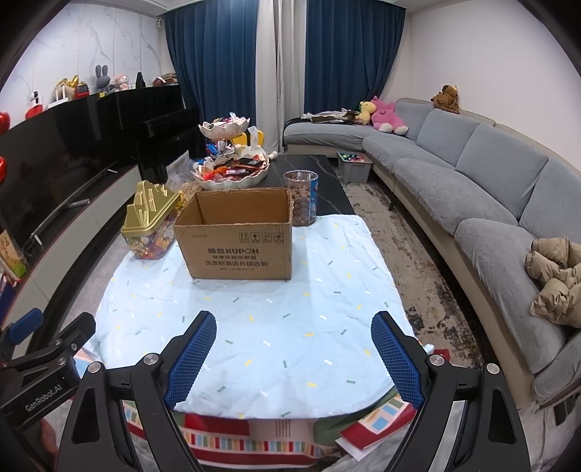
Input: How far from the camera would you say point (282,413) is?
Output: 26.9 centimeters
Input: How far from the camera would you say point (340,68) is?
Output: 201.5 centimeters
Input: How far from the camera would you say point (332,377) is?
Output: 31.7 centimeters
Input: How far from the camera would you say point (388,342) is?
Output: 9.0 centimeters
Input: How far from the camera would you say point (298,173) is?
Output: 63.6 centimeters
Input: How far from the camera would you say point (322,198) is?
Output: 79.5 centimeters
